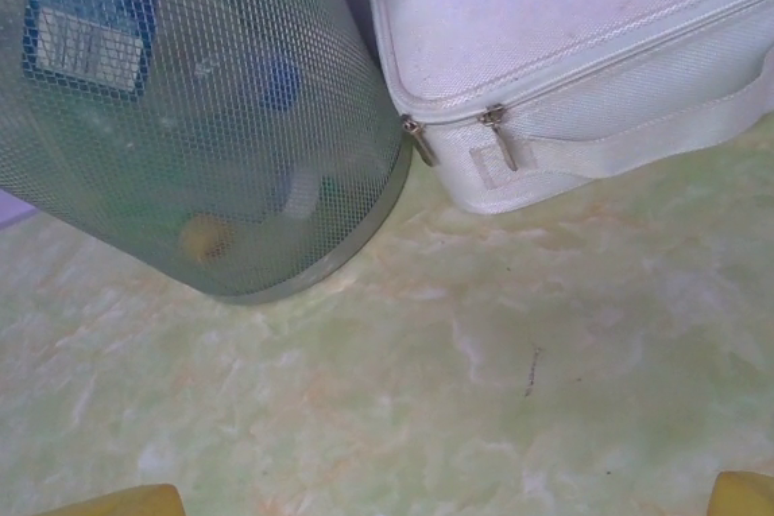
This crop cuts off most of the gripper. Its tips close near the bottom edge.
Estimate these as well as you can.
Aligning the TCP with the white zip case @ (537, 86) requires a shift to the right.
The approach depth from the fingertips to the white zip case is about 7.4 inches.
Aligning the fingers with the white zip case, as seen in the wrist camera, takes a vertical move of 2.4 inches up.
